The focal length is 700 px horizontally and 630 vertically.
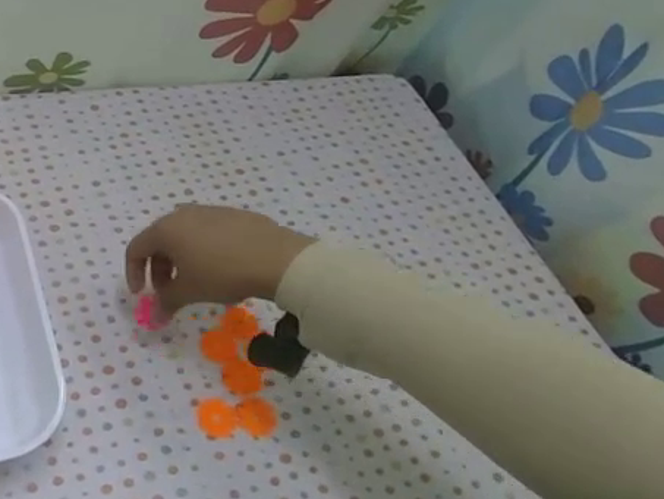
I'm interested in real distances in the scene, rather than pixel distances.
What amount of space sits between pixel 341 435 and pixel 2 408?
27.1 centimetres

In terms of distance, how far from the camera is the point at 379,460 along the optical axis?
0.627m

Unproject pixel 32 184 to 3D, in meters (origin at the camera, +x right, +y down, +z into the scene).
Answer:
(-0.274, -0.064, 0.629)

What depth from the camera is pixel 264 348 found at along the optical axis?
50.6 cm

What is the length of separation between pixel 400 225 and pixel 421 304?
1.199ft

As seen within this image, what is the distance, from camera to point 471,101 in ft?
3.122

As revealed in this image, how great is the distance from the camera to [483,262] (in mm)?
802

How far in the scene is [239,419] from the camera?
588 millimetres

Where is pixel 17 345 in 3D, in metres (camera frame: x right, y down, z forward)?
(-0.244, 0.093, 0.538)

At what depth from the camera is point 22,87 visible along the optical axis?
0.672 meters

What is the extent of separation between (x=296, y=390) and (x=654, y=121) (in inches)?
16.56

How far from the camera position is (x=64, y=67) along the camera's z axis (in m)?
0.677

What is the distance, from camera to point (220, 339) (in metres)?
0.623

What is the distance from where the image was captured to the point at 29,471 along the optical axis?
49.5 centimetres

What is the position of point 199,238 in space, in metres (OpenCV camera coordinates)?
(-0.087, -0.006, 0.498)
